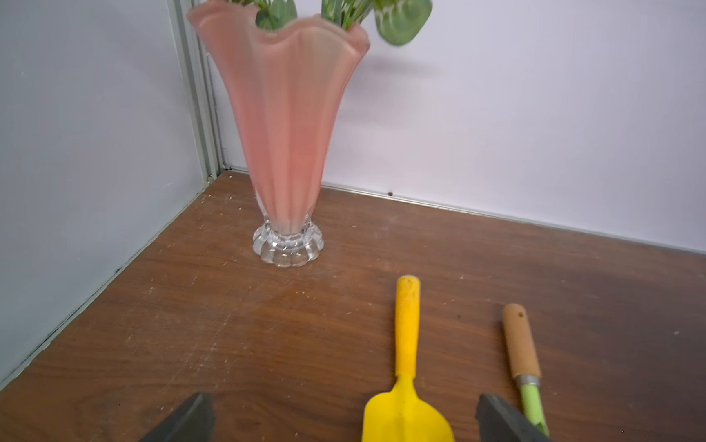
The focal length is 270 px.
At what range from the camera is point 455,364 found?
259 mm

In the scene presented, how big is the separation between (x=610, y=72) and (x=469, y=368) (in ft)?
1.511

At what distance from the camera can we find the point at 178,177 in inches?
16.38

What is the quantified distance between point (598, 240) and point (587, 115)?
0.191 meters

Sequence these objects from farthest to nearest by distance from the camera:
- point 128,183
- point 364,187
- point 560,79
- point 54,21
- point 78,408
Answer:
point 364,187
point 560,79
point 128,183
point 54,21
point 78,408

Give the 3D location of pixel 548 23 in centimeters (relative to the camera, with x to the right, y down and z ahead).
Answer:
(27.0, -25.6, 41.3)

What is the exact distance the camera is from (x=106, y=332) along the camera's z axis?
0.244m

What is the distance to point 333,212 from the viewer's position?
435 millimetres

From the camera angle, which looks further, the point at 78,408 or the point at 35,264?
the point at 35,264

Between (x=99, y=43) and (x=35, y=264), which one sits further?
(x=99, y=43)

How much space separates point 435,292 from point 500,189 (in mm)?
309

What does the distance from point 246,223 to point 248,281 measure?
10.7 centimetres

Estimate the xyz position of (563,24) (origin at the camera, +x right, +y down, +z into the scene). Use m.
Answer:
(0.290, -0.253, 0.412)

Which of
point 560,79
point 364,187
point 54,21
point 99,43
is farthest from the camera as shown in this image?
point 364,187

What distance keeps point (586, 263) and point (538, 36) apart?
31.6 centimetres

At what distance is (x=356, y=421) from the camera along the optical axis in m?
0.209

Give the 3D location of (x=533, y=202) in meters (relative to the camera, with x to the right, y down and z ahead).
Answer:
(0.344, -0.031, 0.545)

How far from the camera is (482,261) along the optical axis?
1.279ft

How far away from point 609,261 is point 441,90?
0.360 meters

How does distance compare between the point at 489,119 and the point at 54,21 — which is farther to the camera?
the point at 489,119

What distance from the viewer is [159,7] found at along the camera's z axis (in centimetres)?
36.3

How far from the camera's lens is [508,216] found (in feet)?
1.767

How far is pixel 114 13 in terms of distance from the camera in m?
0.302
